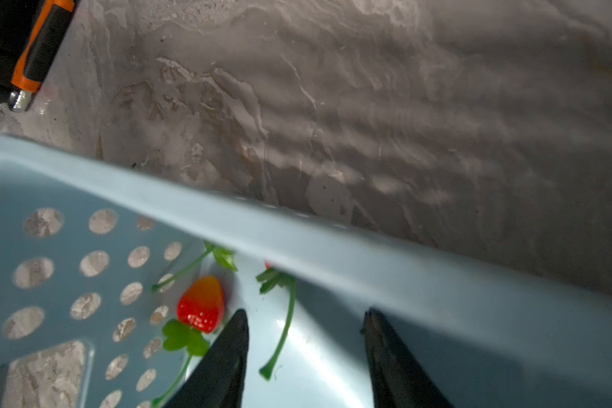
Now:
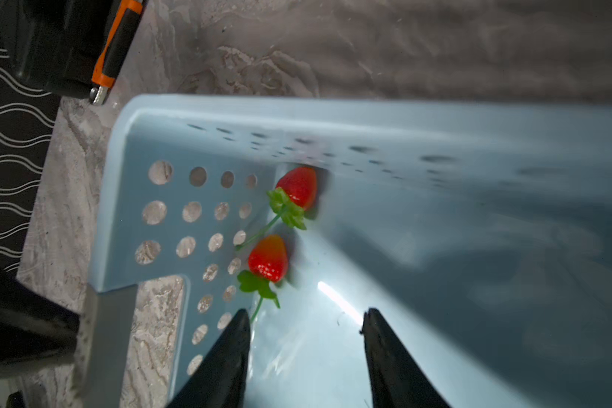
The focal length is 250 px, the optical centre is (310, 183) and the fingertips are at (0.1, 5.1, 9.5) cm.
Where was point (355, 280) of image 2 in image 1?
[297, 327]
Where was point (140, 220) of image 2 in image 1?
[11, 285]
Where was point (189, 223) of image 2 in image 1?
[90, 277]
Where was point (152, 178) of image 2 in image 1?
[31, 229]
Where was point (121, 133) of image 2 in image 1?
out of view
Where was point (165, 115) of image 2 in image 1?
[29, 166]
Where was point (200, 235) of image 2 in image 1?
[107, 288]
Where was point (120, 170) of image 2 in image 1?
out of view
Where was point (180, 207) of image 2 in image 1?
[76, 260]
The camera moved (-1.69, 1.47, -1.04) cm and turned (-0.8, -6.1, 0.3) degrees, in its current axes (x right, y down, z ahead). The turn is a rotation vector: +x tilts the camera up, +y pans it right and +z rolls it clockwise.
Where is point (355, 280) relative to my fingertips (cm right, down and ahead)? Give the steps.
In image 1: (297, 327)
Lens distortion: small
Corrected for the turn = (297, 327) rotated by (0.8, 6.1, -0.3) degrees = (324, 322)
Disparity in y = 322 - 280 = 42 px
Pixels from centre = 322 - 183 = 139 px
Depth = (focal length * move down - pixels from centre * move ahead) / disparity = (250 * 1.47 - 139 * (-1.04)) / 42 = (367.5 - (-144.56)) / 42 = 512.06 / 42 = 12.2 cm
Right of the camera ≈ 2.2 cm
Down from the camera ≈ 4.4 cm
From the fingertips = (right, down, depth) - fingertips = (2.2, 4.4, 12.2) - (0.1, 5.1, 9.5) = (2.1, -0.7, 2.7) cm
Would closing now pinch that exact spot? no
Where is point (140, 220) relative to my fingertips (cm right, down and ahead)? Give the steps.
In image 1: (11, 285)
Lens distortion: small
Corrected for the turn = (11, 285) rotated by (0.8, 6.1, -0.3) degrees = (70, 272)
Disparity in x = 70 - 140 = -70 px
Pixels from centre = 70 - 310 = -240 px
Depth = (focal length * move right - pixels from centre * move ahead) / disparity = (250 * (-1.69) - (-240) * (-1.04)) / (-70) = (-422.5 - 249.6) / (-70) = -672.1 / (-70) = 9.6 cm
Right of the camera = (x - centre x) * depth / focal length = (140 - 310) * 9.6 / 250 = -6.5 cm
Down from the camera = (y - centre y) * depth / focal length = (220 - 183) * 9.6 / 250 = 1.4 cm
From the fingertips = (right, down, depth) - fingertips = (-6.5, 1.4, 9.6) - (0.1, 5.1, 9.5) = (-6.6, -3.7, 0.1) cm
Would closing now pinch that exact spot? no
